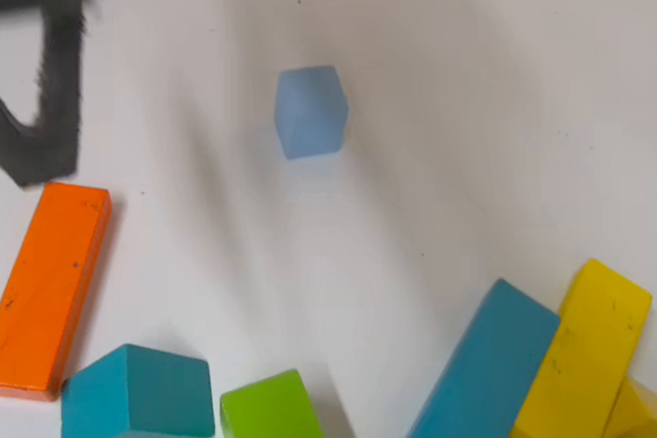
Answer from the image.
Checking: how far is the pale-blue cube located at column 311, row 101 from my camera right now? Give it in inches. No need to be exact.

11 in

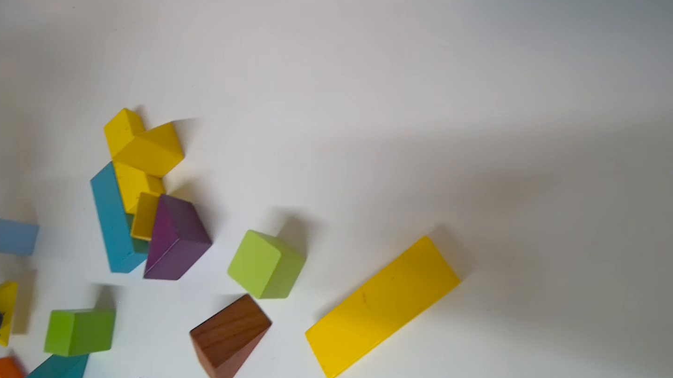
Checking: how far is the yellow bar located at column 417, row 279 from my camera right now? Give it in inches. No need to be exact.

7 in

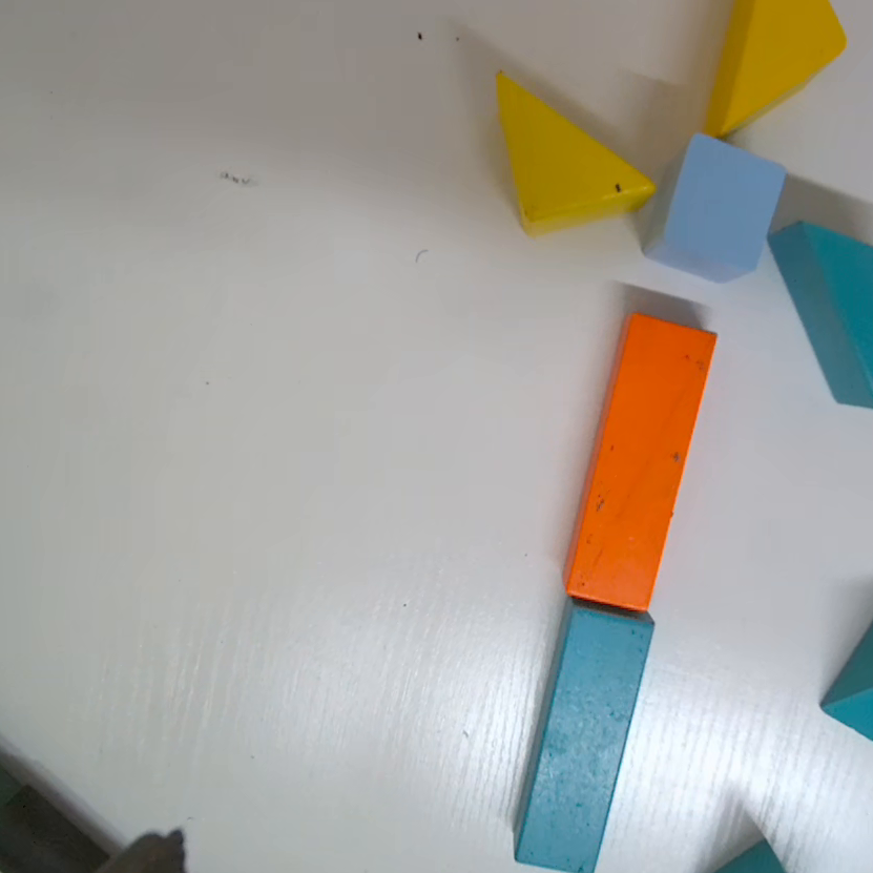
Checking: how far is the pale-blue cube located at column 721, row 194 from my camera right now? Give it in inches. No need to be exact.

8 in

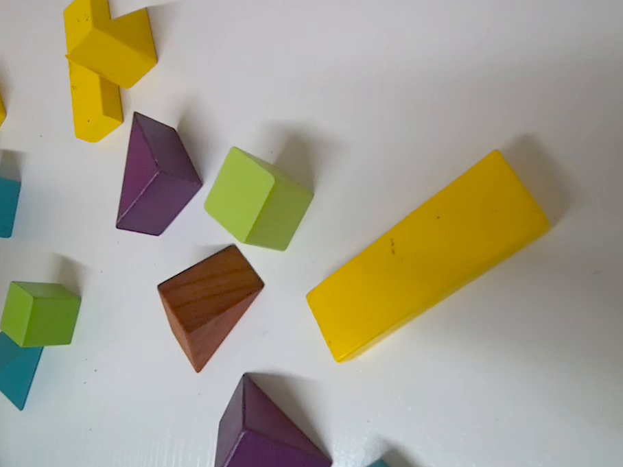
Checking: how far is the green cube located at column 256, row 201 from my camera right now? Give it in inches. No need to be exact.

7 in

